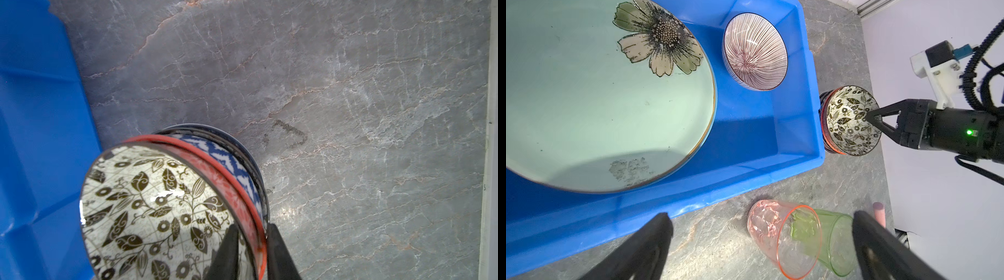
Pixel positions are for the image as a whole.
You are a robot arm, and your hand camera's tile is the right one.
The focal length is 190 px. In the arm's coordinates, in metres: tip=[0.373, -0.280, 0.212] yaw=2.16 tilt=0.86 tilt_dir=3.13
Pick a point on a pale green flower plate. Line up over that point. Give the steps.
Pale green flower plate: at (591, 85)
Spot straight below the gripper: (698, 195)
Offset right in the picture ≈ -0.096 m
Offset up in the picture ≈ 0.101 m
Picture right, in the arm's axes = (cos(yaw), sin(yaw)) = (cos(2.16), sin(2.16)) = (-0.556, 0.831)
Picture up, in the arm's axes = (-sin(yaw), cos(yaw)) = (-0.831, -0.556)
Move = offset right × picture right + offset up × picture up = -0.096 × (-0.556, 0.831) + 0.101 × (-0.831, -0.556) = (-0.031, -0.136) m
Target = tip + move = (0.373, -0.280) + (-0.031, -0.136) = (0.342, -0.416) m
Distance to move = √((-0.031)² + (-0.136)²) = 0.139 m
Lined up before the move (within 0.02 m)? 0.139 ≥ 0.02, so no
